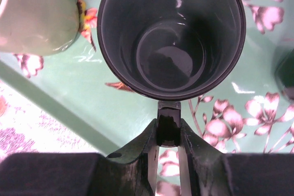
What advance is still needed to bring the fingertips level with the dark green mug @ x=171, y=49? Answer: About 56 mm.
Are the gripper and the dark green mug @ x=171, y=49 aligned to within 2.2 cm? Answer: No.
